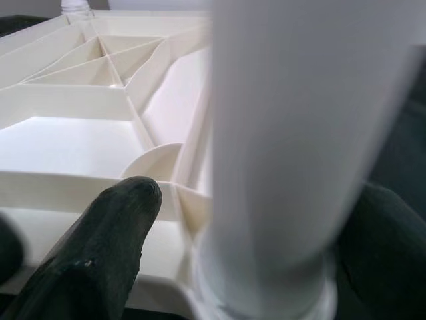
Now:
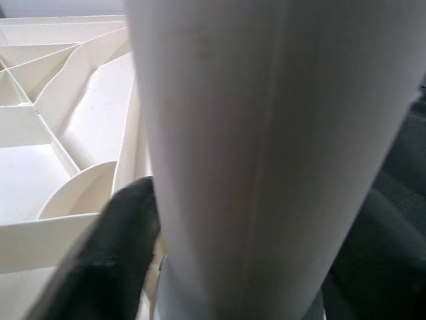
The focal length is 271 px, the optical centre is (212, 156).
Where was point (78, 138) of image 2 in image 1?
[154, 119]
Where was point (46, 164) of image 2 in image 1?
[128, 136]
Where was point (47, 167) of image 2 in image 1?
[129, 139]
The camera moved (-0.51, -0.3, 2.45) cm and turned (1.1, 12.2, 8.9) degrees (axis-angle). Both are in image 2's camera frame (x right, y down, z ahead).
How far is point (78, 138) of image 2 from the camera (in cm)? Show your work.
Match in image 1: (154, 119)
Lens distortion: small
With the camera's turn undone = (154, 119) rotated by (-1.1, -12.2, -8.9) degrees = (85, 137)
Disparity in x = 85 - 78 = 7 px, too small to triangulate
Depth ~ 22.4 cm
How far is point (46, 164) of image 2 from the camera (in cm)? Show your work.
Match in image 1: (128, 136)
Lens distortion: small
With the camera's turn undone = (128, 136) rotated by (-1.1, -12.2, -8.9) degrees = (58, 159)
Disparity in x = 58 - 46 = 12 px
Pixels from centre = 58 - 212 = -154 px
Depth = (focal length * move right - pixels from centre * move ahead) / disparity = (271 * (-0.51) - (-154) * 2.45) / 12 = (-138.21 - (-377.3)) / 12 = 239.09 / 12 = 19.9 cm
